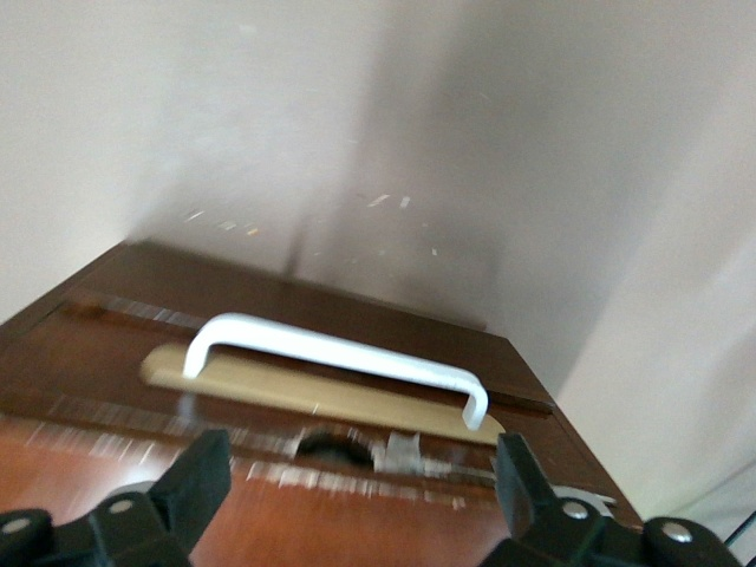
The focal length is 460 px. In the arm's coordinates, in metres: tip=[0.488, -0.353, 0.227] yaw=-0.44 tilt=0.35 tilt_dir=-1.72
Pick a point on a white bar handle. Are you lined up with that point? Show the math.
White bar handle: pixel (337, 354)
Where the gripper would land: (345, 350)
Offset right in the picture ≈ -0.005 m
Offset up in the picture ≈ -0.002 m
Picture right, in the arm's axes = (cos(yaw), sin(yaw)) = (cos(-0.44), sin(-0.44)) = (0.905, -0.426)
Picture up, in the arm's axes = (-sin(yaw), cos(yaw)) = (0.426, 0.905)
Move = offset right × picture right + offset up × picture up = -0.005 × (0.905, -0.426) + (-0.002) × (0.426, 0.905) = (-0.005, 0.000) m
New position = tip + move = (0.488, -0.353) + (-0.005, 0.000) = (0.483, -0.353) m
Distance to move = √((-0.005)² + 0.000²) = 0.005 m
Lined up (within 0.02 m)? 0.005 < 0.02, so yes
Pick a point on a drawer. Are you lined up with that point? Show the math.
Drawer: pixel (307, 389)
Where the gripper would land: (345, 350)
Offset right in the picture ≈ -0.021 m
Offset up in the picture ≈ -0.022 m
Picture right, in the arm's axes = (cos(yaw), sin(yaw)) = (cos(-0.44), sin(-0.44)) = (0.905, -0.426)
Picture up, in the arm's axes = (-sin(yaw), cos(yaw)) = (0.426, 0.905)
Move = offset right × picture right + offset up × picture up = -0.021 × (0.905, -0.426) + (-0.022) × (0.426, 0.905) = (-0.028, -0.011) m
New position = tip + move = (0.488, -0.353) + (-0.028, -0.011) = (0.460, -0.364) m
Distance to move = √((-0.028)² + (-0.011)²) = 0.030 m
Lined up (within 0.02 m)? 0.030 ≥ 0.02, so no
